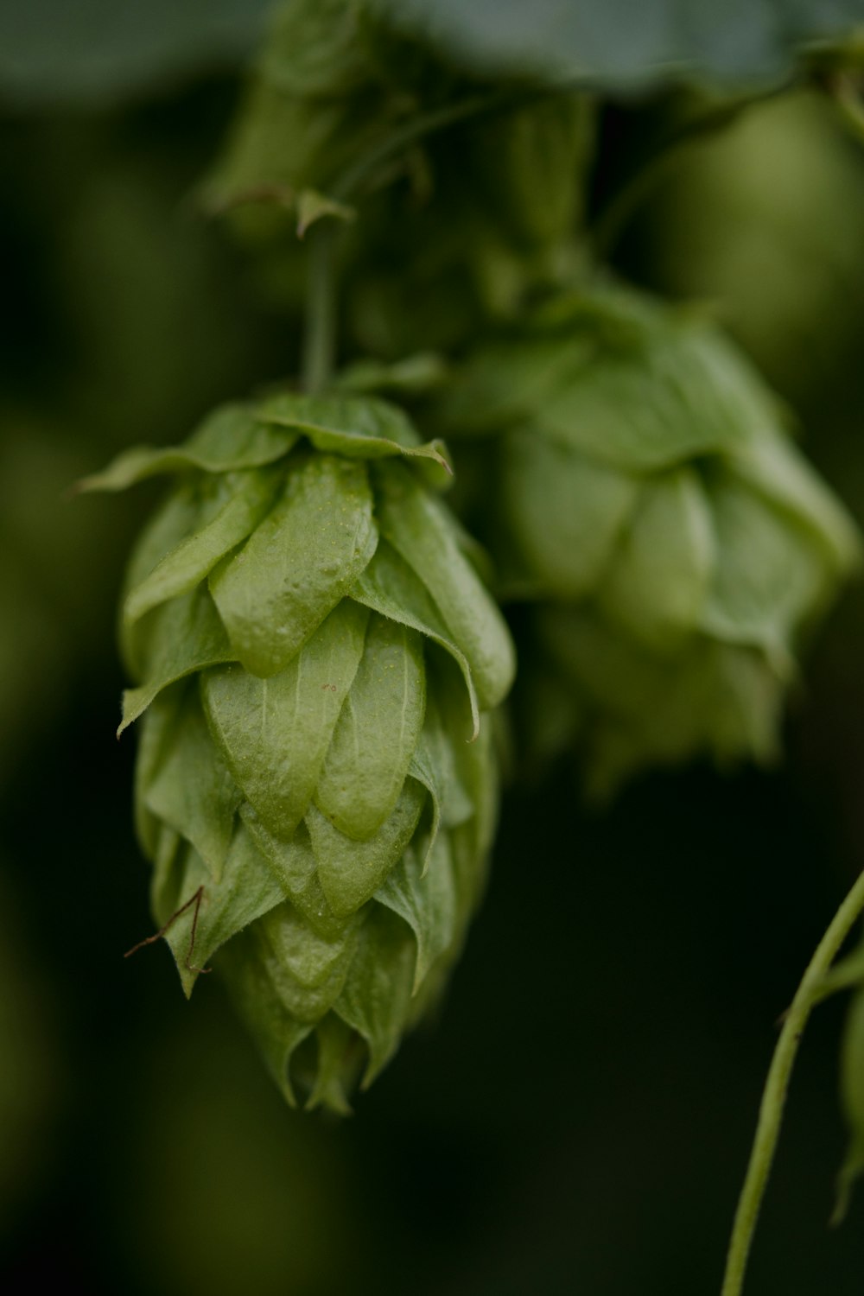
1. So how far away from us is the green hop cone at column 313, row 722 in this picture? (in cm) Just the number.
12.2
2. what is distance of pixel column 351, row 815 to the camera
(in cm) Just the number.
12.2
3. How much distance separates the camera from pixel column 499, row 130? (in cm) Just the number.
15.2
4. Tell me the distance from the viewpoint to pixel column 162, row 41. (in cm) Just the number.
16.0
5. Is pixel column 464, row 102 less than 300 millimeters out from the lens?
Yes.
